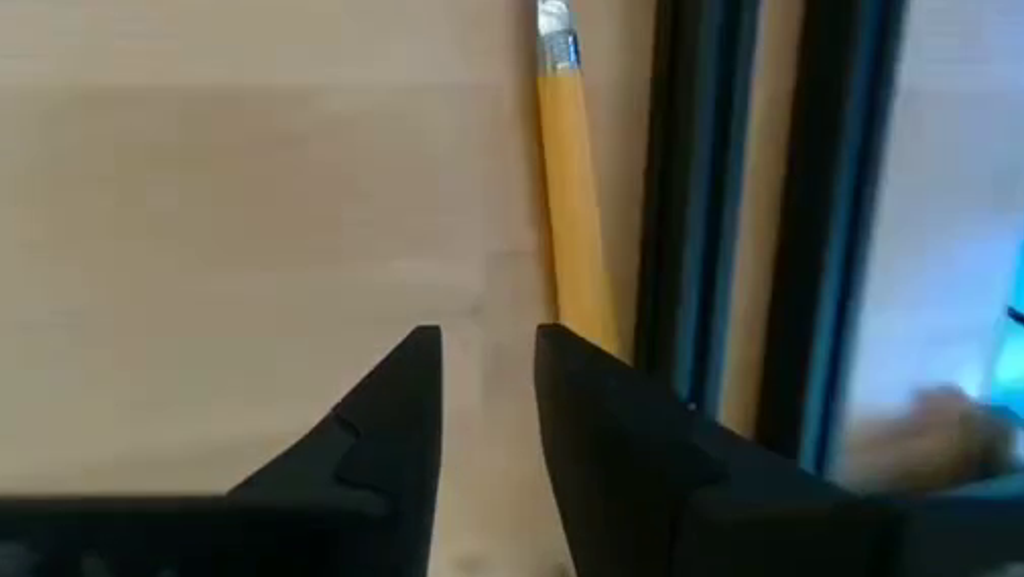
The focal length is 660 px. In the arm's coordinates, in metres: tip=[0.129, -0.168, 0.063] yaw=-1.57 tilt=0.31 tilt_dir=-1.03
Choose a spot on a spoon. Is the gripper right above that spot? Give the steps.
Spoon: at (559, 76)
Spot straight below the gripper: (404, 265)
Error right in the picture: about 0.042 m
Error up in the picture: about 0.050 m
Picture right, in the arm's axes = (cos(yaw), sin(yaw)) = (cos(-1.57), sin(-1.57)) = (0.001, -1.000)
Picture up, in the arm's axes = (-sin(yaw), cos(yaw)) = (1.000, 0.001)
Move = error right * picture right + error up * picture up = 0.042 * (0.001, -1.000) + 0.050 * (1.000, 0.001) = (0.050, -0.042) m
Target = tip + move = (0.129, -0.168) + (0.050, -0.042) = (0.179, -0.210) m
Length of the move = sqrt(0.050^2 + (-0.042)^2) = 0.065 m
Lined up (within 0.02 m)? 0.065 >= 0.02, so no
